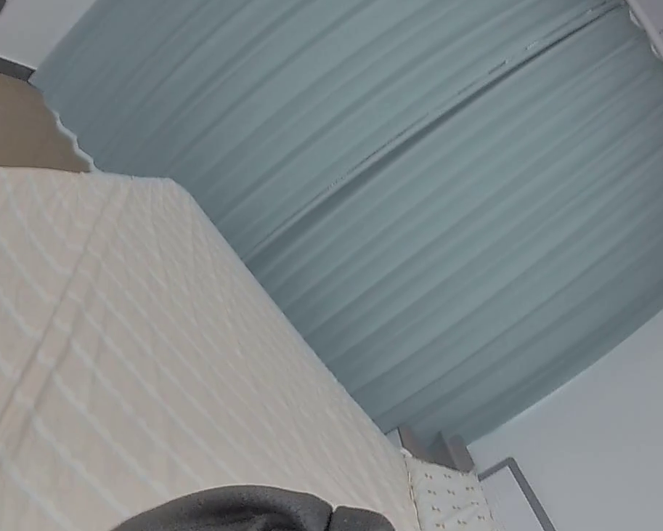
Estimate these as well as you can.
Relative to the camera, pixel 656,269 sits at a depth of 181.1 centimeters.
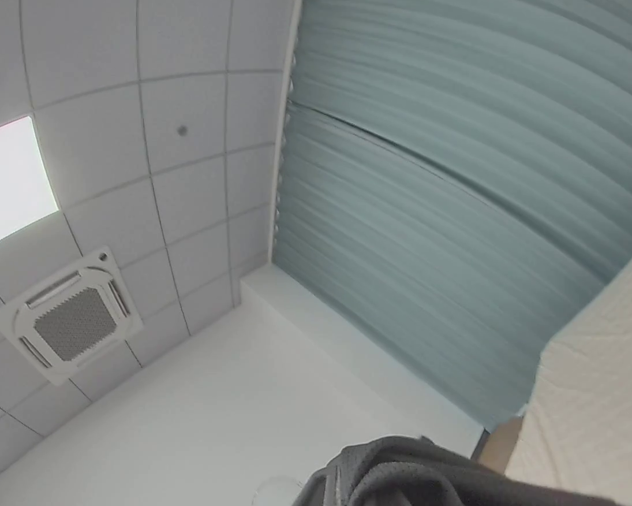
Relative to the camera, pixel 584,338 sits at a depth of 96.3 centimeters.
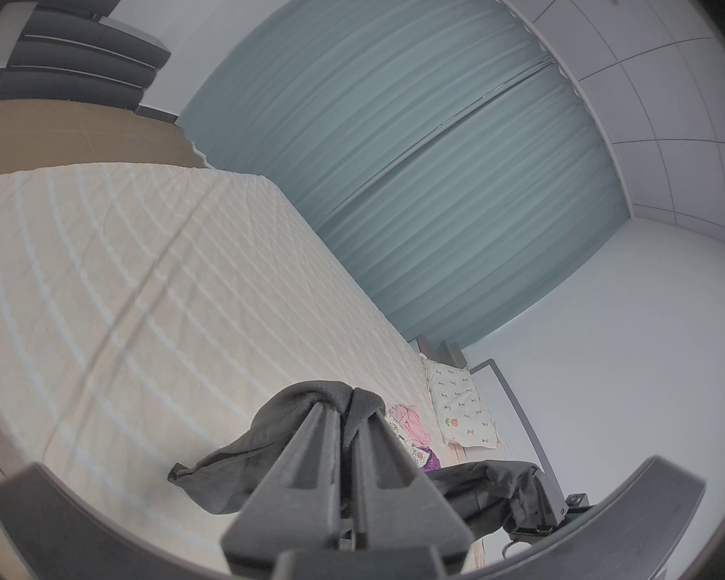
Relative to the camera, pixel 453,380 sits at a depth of 145.3 centimeters.
